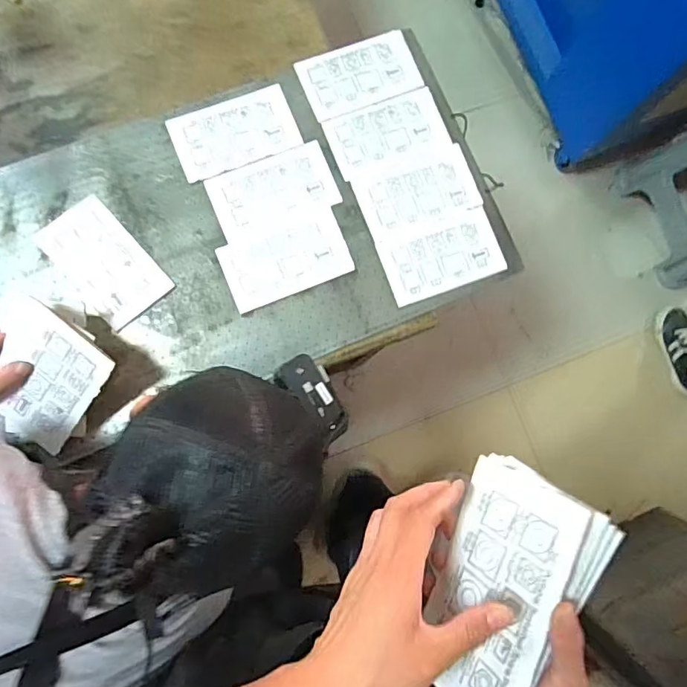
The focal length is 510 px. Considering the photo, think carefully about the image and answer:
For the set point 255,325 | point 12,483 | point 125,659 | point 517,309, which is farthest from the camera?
point 517,309

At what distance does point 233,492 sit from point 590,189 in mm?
1529

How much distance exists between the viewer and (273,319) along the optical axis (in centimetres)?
66.9

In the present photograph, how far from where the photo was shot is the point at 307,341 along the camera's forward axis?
669 millimetres

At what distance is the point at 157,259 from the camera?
66.4 cm

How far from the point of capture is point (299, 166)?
696mm

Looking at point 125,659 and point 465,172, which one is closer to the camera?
point 125,659

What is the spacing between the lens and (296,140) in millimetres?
702

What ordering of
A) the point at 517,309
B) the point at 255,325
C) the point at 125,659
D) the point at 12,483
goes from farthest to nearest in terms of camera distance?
the point at 517,309
the point at 255,325
the point at 125,659
the point at 12,483

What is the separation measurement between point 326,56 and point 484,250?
1.181ft

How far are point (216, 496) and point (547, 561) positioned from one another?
0.760 feet

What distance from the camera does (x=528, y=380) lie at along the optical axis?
57.71 inches

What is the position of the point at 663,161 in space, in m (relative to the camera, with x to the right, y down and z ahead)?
(0.892, -0.507, 1.408)

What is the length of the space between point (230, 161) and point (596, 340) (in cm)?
123.7

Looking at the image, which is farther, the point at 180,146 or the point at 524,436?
the point at 524,436

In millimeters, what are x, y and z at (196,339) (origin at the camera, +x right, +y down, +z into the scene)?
(-191, -5, 657)

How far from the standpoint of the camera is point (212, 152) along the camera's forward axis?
0.689 metres

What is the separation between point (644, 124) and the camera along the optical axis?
1344 millimetres

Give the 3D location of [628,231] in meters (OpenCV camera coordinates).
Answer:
(0.857, -0.336, 1.519)

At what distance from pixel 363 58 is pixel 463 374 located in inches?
37.11

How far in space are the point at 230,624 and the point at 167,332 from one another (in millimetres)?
356

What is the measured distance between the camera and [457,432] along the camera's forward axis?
4.754 ft

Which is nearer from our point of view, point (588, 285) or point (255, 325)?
point (255, 325)
